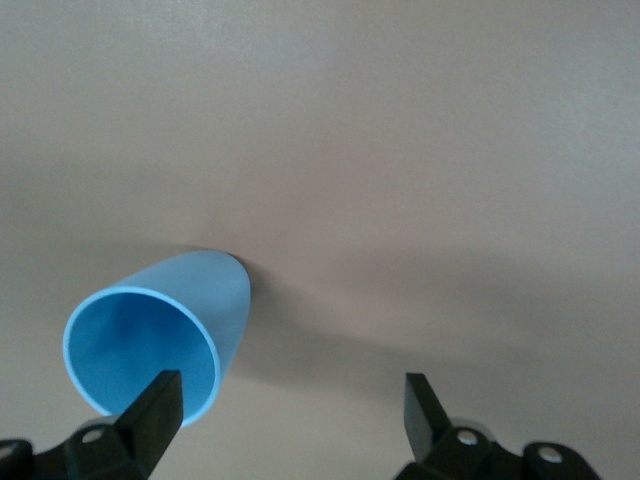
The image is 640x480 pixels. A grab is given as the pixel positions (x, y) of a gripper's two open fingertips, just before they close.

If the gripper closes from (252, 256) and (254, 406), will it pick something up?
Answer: No

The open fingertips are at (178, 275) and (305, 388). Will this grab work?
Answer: No

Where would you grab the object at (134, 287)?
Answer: [[100, 275], [229, 387]]

